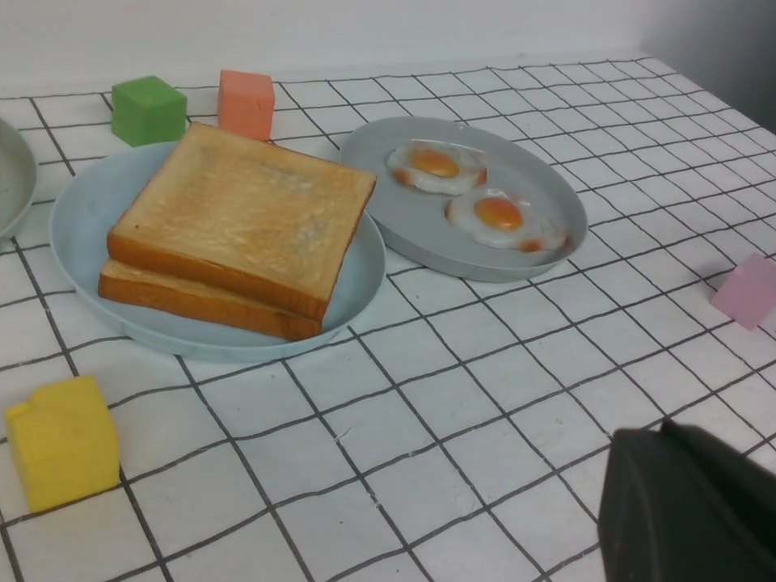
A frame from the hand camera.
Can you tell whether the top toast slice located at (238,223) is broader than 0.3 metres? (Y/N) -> N
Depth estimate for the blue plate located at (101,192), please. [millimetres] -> Approximately 435 millimetres.
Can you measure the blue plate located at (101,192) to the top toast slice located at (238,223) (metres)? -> It comes to 0.099 metres.
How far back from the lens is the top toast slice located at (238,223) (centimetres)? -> 39.6 centimetres.
